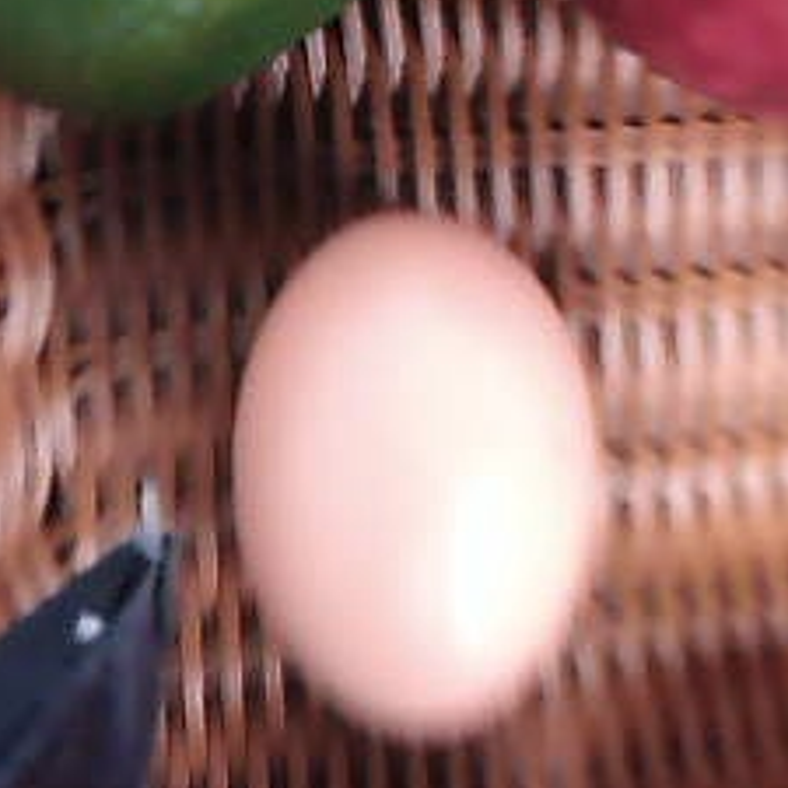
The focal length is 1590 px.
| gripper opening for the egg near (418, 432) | 4.2 centimeters |
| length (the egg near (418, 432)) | 5.9 centimeters |
